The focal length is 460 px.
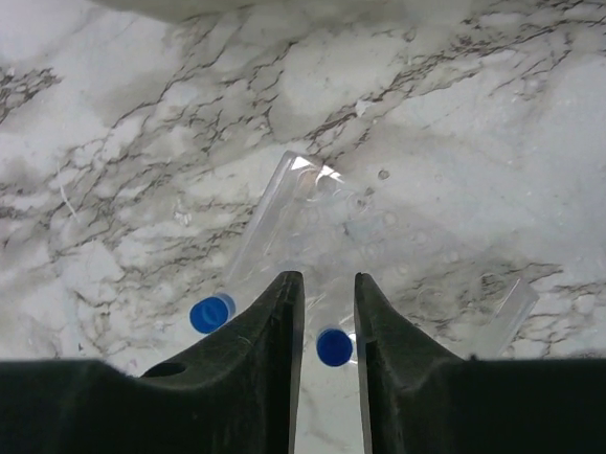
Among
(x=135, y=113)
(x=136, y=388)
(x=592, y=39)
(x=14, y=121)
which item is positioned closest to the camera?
(x=136, y=388)

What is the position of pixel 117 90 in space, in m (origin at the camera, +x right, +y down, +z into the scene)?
(-0.109, -0.081, 0.279)

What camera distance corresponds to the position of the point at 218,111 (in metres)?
0.26

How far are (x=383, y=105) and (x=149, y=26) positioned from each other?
5.70 inches

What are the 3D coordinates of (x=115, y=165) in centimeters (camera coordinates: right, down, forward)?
(-11.2, -3.7, 28.5)

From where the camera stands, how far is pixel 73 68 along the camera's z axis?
0.29m

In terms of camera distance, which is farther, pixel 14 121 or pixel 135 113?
pixel 14 121

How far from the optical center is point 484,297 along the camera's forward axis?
0.23 metres

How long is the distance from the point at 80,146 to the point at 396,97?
0.20m

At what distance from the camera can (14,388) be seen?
35 millimetres

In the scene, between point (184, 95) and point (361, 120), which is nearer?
point (361, 120)

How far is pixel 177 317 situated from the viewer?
0.926 feet

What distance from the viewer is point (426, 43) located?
225 millimetres

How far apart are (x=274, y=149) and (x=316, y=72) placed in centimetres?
4.7

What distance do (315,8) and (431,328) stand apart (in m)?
0.18

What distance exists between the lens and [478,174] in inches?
8.79

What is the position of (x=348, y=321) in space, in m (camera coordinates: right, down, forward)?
(0.025, 0.052, 0.251)

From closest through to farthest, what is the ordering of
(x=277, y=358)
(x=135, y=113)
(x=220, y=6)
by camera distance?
(x=277, y=358)
(x=220, y=6)
(x=135, y=113)

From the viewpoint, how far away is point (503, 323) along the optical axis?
0.23m

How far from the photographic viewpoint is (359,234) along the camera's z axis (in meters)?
0.24

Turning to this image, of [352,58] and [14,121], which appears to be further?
[14,121]

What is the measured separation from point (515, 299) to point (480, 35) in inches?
5.30

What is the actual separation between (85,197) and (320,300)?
6.34 inches
